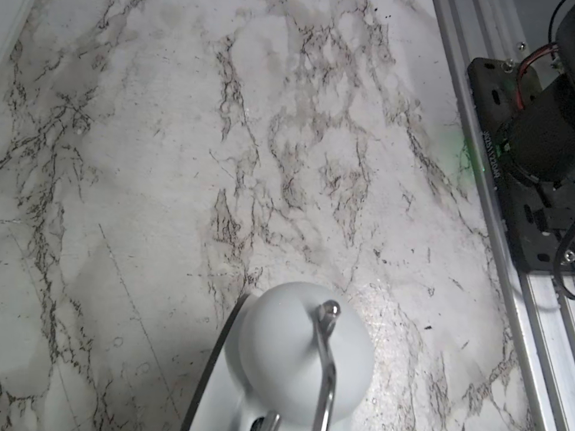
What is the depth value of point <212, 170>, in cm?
Looks like 28.6cm.
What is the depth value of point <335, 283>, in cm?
Looks like 27.3cm.
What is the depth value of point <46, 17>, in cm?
Looks like 30.5cm.
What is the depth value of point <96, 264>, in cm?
Looks like 24.0cm.
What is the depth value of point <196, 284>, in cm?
Looks like 25.0cm.
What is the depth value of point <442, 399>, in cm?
Looks like 25.7cm.
